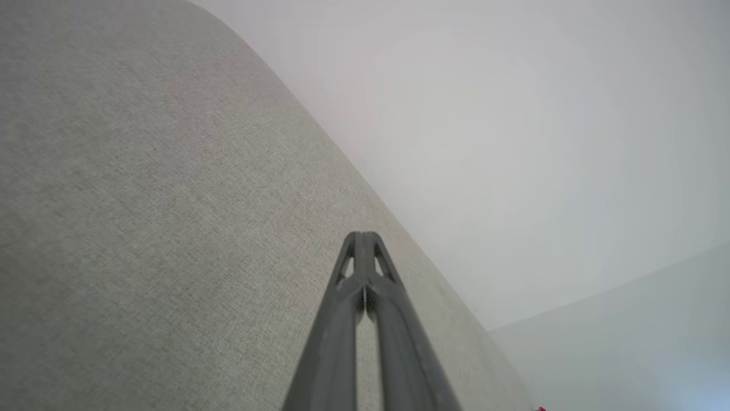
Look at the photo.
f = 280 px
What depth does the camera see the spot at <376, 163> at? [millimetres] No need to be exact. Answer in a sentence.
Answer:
The spot at <376, 163> appears at a camera distance of 659 millimeters.
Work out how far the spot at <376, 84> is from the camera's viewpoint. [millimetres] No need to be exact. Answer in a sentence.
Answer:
In camera coordinates, the spot at <376, 84> has a depth of 575 millimeters.
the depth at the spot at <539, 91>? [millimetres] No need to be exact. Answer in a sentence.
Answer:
The spot at <539, 91> lies at roughly 519 millimeters from the camera.
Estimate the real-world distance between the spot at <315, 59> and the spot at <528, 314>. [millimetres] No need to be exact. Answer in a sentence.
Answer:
The estimated distance from the spot at <528, 314> to the spot at <315, 59> is 883 millimeters.
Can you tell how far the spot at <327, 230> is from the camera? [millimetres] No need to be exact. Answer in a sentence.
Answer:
Looking through the camera, the spot at <327, 230> is about 287 millimeters away.
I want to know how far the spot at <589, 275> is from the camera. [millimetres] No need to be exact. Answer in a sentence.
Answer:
From where the picture was taken, the spot at <589, 275> is about 722 millimeters away.
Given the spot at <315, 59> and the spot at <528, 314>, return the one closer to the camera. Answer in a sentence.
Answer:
Weighing the spot at <315, 59> against the spot at <528, 314> for camera distance, the nearer is the spot at <315, 59>.
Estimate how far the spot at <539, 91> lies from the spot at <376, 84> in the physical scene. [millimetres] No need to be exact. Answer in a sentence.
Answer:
The real-world distance between the spot at <376, 84> and the spot at <539, 91> is approximately 314 millimeters.
